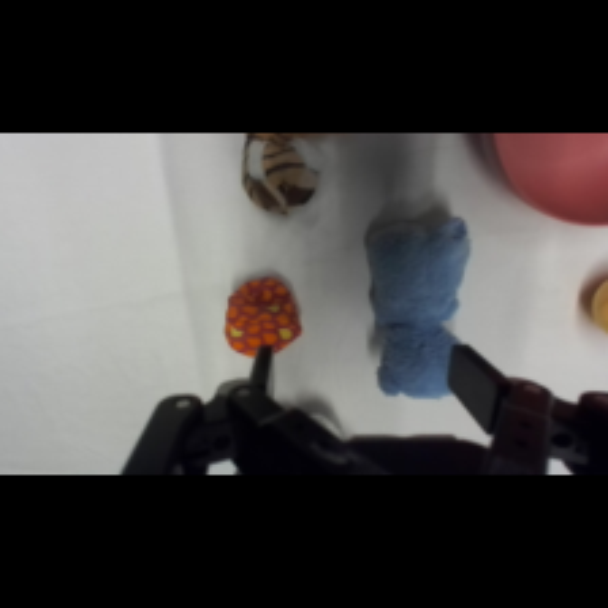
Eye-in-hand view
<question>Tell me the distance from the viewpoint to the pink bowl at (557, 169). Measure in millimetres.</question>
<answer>266 millimetres</answer>
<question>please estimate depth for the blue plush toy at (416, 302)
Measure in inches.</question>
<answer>10.2 inches</answer>
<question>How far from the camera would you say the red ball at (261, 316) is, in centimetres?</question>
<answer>28.7 centimetres</answer>
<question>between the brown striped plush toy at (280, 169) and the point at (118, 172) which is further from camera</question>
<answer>the point at (118, 172)</answer>
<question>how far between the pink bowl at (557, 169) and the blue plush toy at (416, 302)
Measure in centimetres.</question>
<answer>15.9 centimetres</answer>
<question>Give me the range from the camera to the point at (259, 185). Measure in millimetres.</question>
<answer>231 millimetres</answer>
